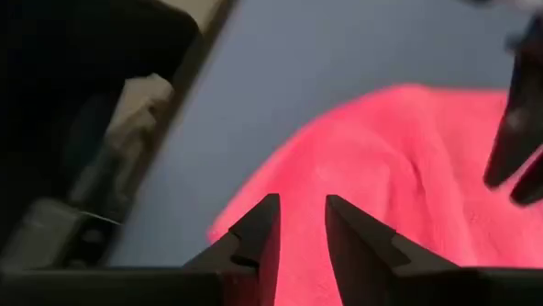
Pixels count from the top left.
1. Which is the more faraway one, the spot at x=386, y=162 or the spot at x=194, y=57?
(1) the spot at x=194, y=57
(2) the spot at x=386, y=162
(1)
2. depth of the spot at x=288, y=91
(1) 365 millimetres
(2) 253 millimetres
(2)
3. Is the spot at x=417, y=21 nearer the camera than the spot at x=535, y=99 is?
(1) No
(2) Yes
(1)
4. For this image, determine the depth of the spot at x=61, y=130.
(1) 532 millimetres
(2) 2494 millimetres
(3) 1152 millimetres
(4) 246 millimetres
(4)
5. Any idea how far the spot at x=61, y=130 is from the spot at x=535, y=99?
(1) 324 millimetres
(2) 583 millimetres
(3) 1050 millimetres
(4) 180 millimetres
(1)
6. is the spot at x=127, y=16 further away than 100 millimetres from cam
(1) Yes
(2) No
(1)
